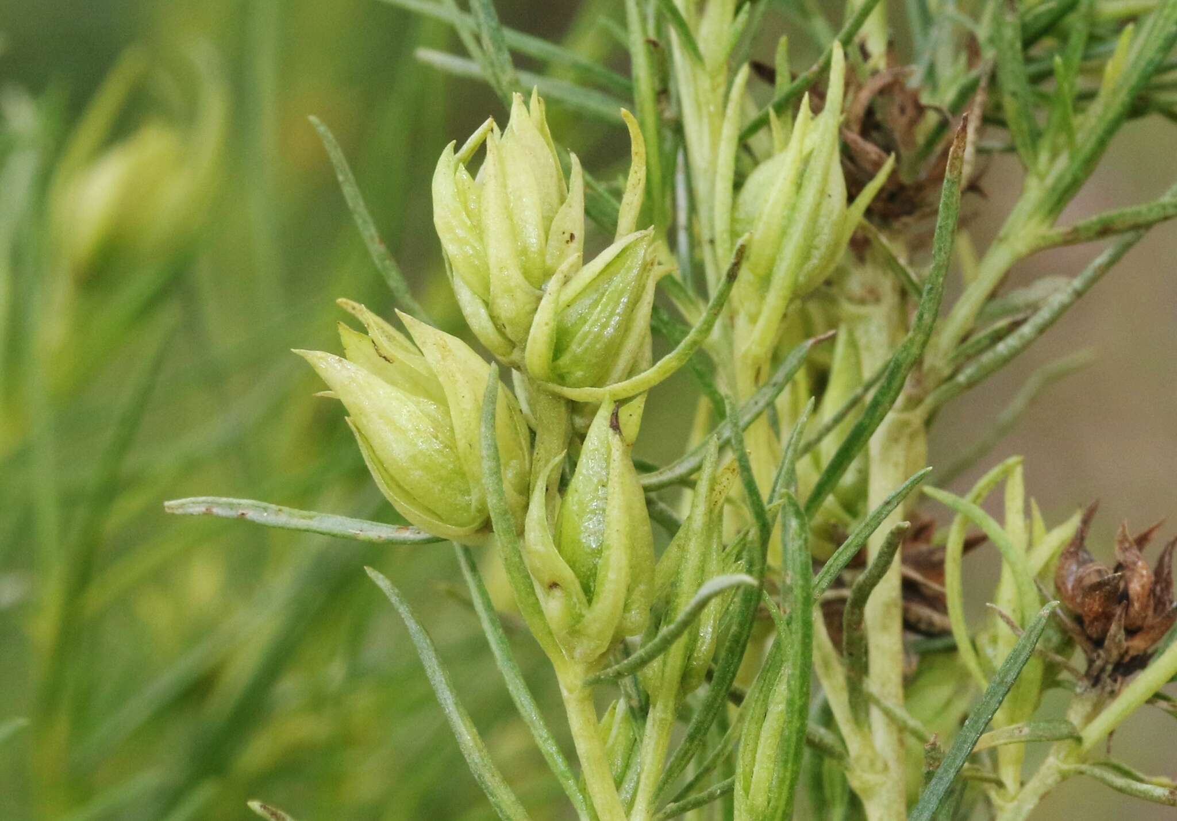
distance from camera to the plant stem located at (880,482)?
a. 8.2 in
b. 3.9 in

b. 3.9 in

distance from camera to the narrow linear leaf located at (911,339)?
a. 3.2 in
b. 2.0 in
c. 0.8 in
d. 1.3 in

a. 3.2 in

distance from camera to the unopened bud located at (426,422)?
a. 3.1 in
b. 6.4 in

a. 3.1 in

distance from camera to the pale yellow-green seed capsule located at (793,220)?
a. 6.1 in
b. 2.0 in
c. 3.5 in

c. 3.5 in

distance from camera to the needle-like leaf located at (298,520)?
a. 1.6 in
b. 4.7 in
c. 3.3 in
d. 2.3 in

c. 3.3 in

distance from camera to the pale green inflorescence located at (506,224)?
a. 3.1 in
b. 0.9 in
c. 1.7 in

a. 3.1 in

